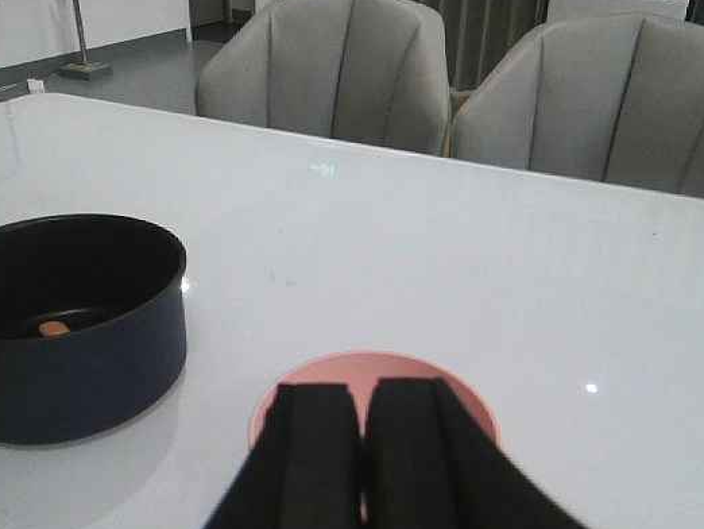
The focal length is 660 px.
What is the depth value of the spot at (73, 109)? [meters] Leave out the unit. 1.051
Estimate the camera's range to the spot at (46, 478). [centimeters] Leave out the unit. 39.4
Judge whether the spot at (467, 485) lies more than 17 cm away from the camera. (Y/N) N
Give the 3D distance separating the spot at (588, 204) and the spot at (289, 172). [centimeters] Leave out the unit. 36.8
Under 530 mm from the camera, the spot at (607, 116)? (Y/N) N
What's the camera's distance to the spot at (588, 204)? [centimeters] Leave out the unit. 78.8
